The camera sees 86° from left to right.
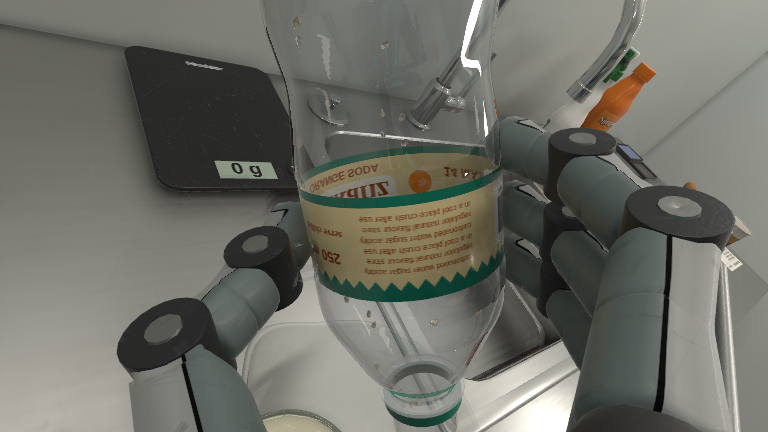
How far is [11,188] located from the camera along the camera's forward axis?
0.32 m

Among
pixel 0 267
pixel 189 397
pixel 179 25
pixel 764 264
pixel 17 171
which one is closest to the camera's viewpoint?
pixel 189 397

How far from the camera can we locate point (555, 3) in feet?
2.49

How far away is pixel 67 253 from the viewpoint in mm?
304

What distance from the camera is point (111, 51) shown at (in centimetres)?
46.7

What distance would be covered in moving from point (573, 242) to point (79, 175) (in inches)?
15.63

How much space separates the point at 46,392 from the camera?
9.73 inches

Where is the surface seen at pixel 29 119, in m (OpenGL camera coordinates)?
(-0.310, 0.084, -0.360)

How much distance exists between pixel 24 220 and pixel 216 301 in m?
0.32

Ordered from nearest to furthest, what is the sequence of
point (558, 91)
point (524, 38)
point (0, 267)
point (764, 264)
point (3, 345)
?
1. point (3, 345)
2. point (0, 267)
3. point (524, 38)
4. point (558, 91)
5. point (764, 264)

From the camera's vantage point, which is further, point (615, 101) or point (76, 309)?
point (615, 101)

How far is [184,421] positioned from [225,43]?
56.4 centimetres

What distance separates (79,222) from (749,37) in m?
1.76

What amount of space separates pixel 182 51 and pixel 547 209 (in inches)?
21.62

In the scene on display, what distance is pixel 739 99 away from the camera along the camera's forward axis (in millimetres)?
1502

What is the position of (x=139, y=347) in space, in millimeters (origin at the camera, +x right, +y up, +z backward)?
(-47, -25, -80)

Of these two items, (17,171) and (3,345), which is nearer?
(3,345)

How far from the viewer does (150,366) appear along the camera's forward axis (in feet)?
0.25

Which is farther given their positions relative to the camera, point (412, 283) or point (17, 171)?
point (17, 171)

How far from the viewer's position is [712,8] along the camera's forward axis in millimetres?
1033

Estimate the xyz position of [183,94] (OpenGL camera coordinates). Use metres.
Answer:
(-0.220, 0.133, -0.452)

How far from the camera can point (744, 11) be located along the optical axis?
3.691 feet

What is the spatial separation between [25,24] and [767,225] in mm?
2031
